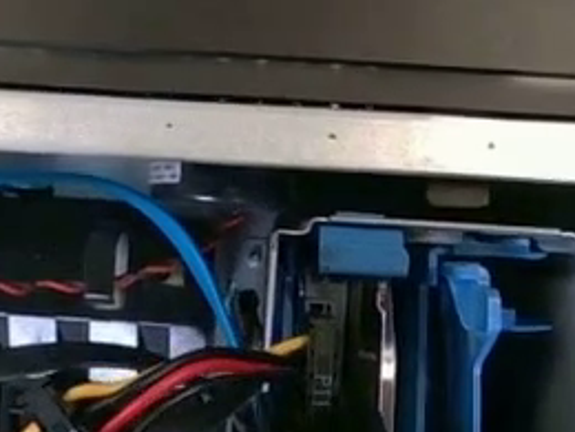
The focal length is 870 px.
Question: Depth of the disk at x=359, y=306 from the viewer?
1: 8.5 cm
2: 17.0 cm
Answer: 2

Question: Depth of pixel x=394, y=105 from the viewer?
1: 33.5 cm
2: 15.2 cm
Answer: 2

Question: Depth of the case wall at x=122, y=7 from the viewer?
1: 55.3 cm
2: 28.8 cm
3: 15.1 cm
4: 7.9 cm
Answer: 3

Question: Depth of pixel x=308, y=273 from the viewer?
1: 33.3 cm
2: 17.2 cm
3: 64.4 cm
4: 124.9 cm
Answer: 2

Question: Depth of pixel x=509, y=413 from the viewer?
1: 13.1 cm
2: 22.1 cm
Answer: 2

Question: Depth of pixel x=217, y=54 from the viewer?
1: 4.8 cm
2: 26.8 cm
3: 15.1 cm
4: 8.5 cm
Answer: 3

